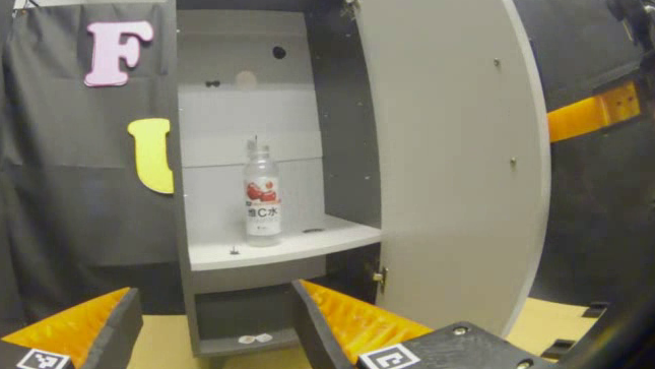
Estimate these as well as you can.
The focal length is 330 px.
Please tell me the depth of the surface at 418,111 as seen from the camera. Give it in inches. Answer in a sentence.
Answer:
Relative to the camera, the surface at 418,111 sits at a depth of 20.0 in.
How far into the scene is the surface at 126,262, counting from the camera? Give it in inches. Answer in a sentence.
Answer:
The camera depth at the surface at 126,262 is 37.0 in.
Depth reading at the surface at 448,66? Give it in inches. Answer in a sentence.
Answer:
The surface at 448,66 appears at a camera distance of 16.8 in.
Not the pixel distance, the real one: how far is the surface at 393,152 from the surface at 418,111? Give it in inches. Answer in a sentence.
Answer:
The distance separating the surface at 393,152 and the surface at 418,111 is roughly 4.3 in.
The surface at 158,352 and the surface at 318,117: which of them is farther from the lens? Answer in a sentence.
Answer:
Comparing how far the surface at 158,352 and the surface at 318,117 are from the camera, the farther is the surface at 318,117.
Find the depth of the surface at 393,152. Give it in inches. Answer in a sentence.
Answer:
In this image, the depth of the surface at 393,152 is roughly 23.2 in.
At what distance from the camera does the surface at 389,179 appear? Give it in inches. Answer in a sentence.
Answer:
The camera sees the surface at 389,179 at a depth of 24.0 in.
